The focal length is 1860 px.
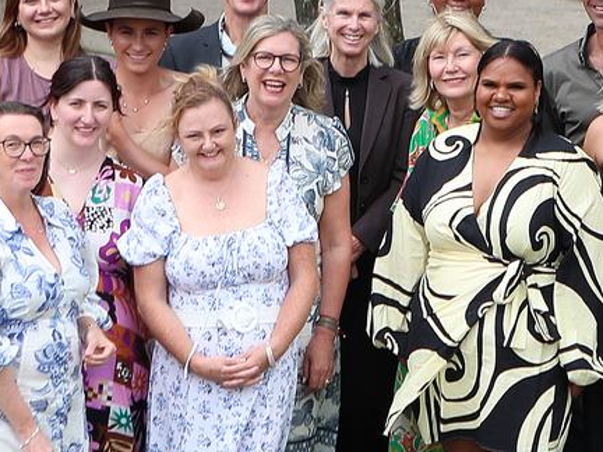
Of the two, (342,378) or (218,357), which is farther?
(342,378)

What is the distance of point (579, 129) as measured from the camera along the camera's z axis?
21.6ft

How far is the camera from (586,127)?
21.2 ft

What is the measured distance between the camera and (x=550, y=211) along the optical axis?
5714 millimetres

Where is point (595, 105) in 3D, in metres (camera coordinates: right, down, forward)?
(1.04, -0.43, 6.53)

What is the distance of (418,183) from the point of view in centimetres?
598

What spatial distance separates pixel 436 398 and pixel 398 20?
3977 mm

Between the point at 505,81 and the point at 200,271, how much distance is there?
1.11m

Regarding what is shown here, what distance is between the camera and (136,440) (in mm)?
6140

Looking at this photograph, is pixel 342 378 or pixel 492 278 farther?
pixel 342 378

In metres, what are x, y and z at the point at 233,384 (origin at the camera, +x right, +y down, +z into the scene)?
(-0.21, 0.49, 5.79)

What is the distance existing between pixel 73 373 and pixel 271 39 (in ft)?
4.36

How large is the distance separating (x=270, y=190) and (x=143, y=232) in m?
0.42

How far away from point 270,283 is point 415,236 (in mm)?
495

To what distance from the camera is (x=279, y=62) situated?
6.14 meters

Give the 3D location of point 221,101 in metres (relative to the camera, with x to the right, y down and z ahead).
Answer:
(-0.25, -0.39, 5.82)

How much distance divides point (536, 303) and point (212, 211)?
3.44 ft

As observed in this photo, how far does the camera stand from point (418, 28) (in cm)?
1812

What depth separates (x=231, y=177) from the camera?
5.90 metres

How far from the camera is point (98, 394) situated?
607cm
